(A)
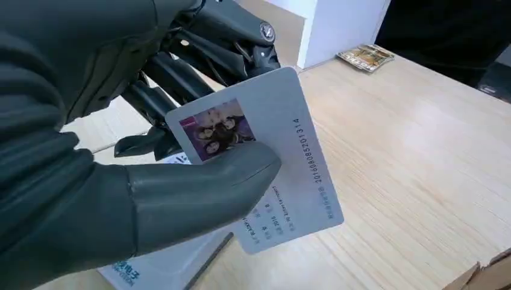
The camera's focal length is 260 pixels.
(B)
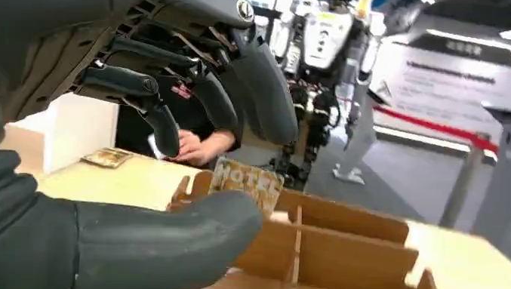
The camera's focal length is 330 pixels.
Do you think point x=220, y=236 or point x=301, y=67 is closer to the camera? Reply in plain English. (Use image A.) Of point x=220, y=236 and point x=301, y=67, the one in front from the camera's view is point x=220, y=236.
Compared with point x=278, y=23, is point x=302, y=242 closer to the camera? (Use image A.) Yes
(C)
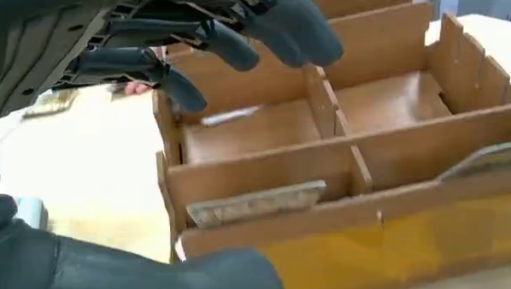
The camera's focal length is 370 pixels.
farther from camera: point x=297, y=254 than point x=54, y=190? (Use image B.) No
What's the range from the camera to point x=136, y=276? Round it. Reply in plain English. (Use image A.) Seen from the camera, point x=136, y=276 lies at a depth of 0.18 m.
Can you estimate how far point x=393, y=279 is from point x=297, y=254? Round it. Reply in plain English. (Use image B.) Point x=297, y=254 and point x=393, y=279 are 0.10 m apart.
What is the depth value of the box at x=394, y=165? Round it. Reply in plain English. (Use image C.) The box at x=394, y=165 has a depth from the camera of 0.21 m.
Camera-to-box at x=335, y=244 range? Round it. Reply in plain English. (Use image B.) Seen from the camera, the box at x=335, y=244 lies at a depth of 0.27 m.
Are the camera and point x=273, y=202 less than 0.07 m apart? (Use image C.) No
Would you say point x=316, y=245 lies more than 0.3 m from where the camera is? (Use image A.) No
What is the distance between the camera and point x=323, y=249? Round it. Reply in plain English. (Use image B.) The z-distance from the camera to point x=323, y=249 is 0.27 m.
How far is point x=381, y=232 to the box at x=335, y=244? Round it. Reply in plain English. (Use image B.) The real-world distance between point x=381, y=232 and the box at x=335, y=244 is approximately 0.05 m.
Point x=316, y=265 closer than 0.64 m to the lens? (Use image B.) Yes
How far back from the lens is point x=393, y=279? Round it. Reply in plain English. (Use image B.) Point x=393, y=279 appears at a camera distance of 0.28 m.
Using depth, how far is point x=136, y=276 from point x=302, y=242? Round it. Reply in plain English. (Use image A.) The actual distance between point x=136, y=276 and point x=302, y=242 is close to 0.13 m.
